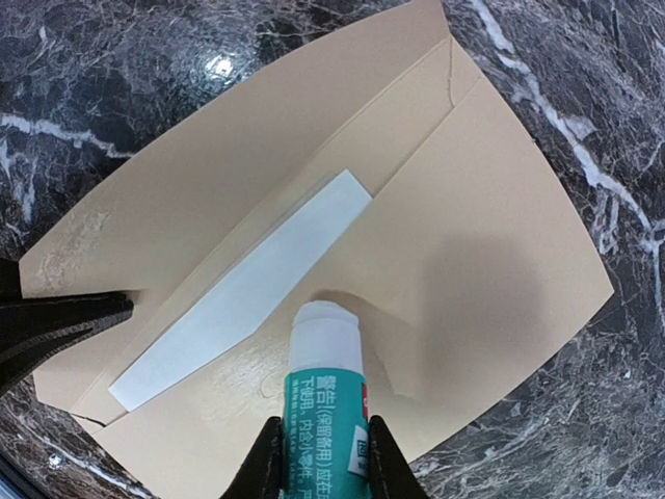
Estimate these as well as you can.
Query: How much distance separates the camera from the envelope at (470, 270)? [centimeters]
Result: 10.7
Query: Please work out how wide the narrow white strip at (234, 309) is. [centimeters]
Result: 1.9
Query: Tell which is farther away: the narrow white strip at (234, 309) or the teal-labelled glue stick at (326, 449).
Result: narrow white strip
